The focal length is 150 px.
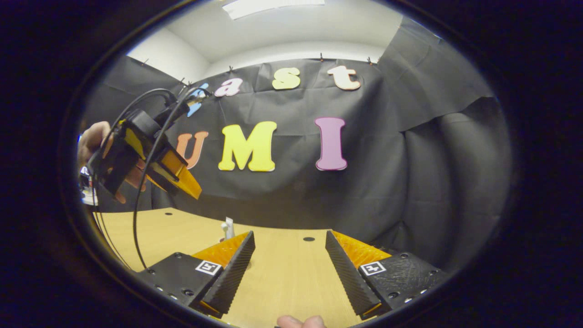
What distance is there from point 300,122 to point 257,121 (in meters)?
0.272

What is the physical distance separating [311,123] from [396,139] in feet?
1.608

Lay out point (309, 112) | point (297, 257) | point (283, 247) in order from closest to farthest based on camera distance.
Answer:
point (297, 257) → point (283, 247) → point (309, 112)

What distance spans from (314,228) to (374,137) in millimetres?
648

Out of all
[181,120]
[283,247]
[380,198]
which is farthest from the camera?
[181,120]

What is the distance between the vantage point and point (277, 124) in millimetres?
825

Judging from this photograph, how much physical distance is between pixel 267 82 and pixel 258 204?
0.962 m

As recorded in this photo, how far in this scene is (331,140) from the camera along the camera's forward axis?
0.718 meters

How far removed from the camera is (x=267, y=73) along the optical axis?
3.012ft

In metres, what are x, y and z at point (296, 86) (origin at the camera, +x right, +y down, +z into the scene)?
(0.027, -0.637, 0.861)

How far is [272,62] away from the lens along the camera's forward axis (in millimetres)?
935

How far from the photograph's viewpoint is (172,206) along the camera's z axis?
818 mm

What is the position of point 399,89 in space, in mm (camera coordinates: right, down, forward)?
(660, -555, 581)

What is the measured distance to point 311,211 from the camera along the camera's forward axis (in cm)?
73.3

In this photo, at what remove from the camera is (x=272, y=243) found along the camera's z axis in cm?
56.0

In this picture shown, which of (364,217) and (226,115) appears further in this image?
(226,115)

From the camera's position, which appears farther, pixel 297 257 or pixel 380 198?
pixel 380 198

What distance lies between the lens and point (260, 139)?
2.692 ft

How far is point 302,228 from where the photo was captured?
0.737 meters

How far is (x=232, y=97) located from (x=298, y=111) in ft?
1.856

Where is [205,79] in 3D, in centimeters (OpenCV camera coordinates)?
(-91.1, -105.3, 104.8)

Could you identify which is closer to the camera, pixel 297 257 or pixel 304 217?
pixel 297 257

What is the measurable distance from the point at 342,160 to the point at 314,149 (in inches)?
6.12
